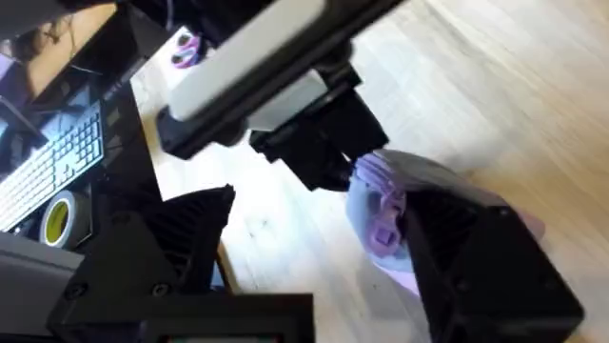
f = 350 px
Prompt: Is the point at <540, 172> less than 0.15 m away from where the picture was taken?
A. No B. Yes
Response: A. No

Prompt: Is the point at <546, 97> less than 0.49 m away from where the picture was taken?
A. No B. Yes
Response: B. Yes

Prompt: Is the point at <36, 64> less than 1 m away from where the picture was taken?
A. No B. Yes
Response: A. No

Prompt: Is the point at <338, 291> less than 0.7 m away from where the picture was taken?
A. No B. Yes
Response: B. Yes

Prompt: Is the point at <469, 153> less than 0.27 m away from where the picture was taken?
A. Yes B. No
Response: B. No

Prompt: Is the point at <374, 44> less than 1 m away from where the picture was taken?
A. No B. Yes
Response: B. Yes

